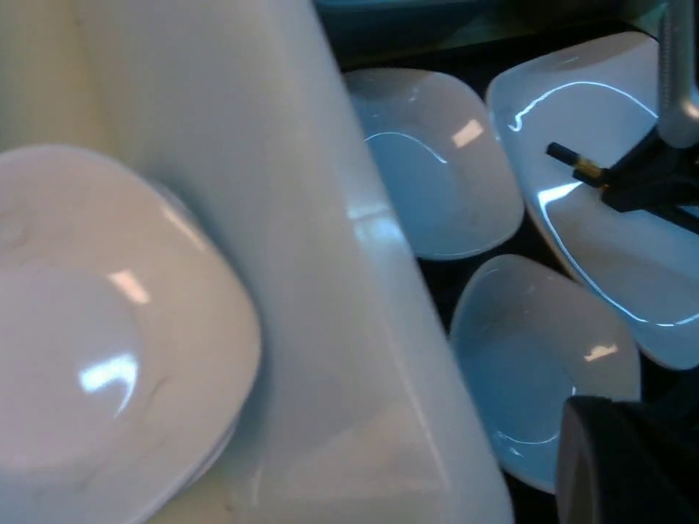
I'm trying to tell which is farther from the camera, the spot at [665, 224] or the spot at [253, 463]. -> The spot at [665, 224]
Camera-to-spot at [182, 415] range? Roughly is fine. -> About 209 millimeters
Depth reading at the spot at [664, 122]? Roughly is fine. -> About 286 millimeters
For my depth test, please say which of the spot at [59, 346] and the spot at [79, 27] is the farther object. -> The spot at [79, 27]
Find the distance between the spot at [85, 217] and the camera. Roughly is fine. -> About 218 millimeters
